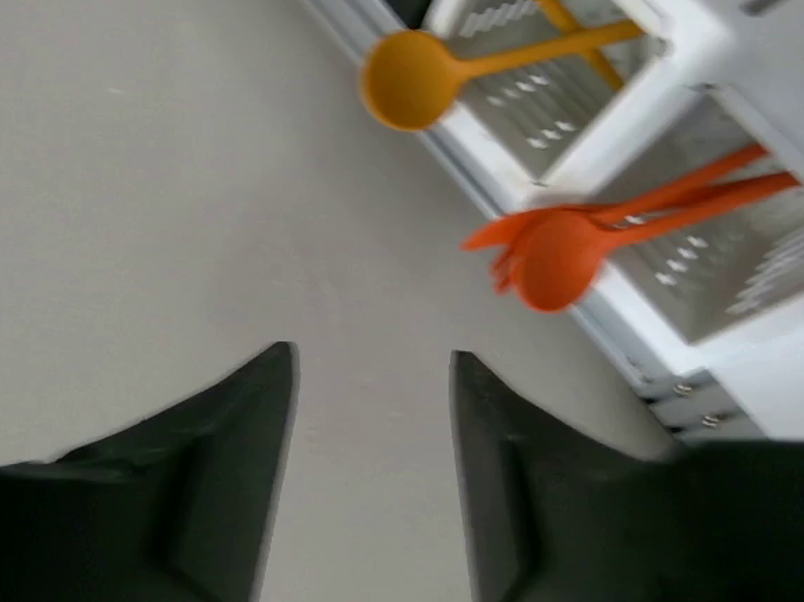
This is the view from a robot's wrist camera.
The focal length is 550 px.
1. With the camera looking straight north, which compass direction, west or east, leads from the red-orange spoon at (x=560, y=257) toward the yellow spoon at (x=407, y=80)?
west
2. After turning the printed photo 180 degrees, which side of the yellow spoon at (x=407, y=80) is the red-orange spoon at (x=560, y=257) on, left or right?
left
